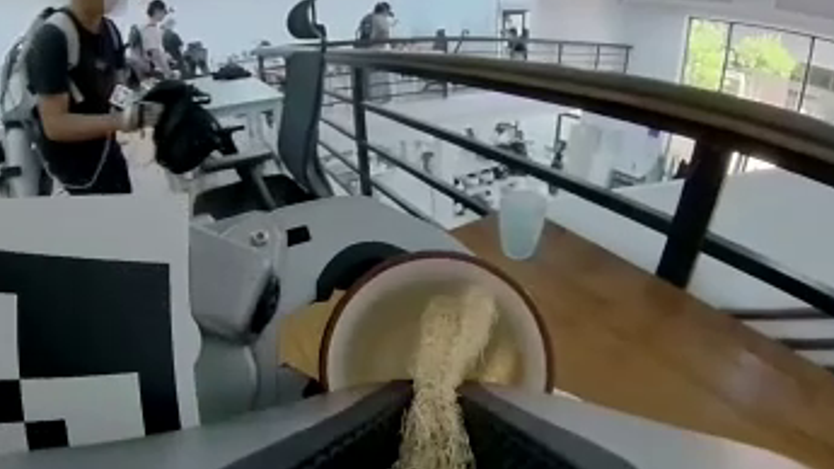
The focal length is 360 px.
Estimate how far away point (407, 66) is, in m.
1.134
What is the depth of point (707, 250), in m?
0.535
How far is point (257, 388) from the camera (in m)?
0.102
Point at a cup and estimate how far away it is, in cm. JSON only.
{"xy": [523, 213], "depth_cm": 58.4}
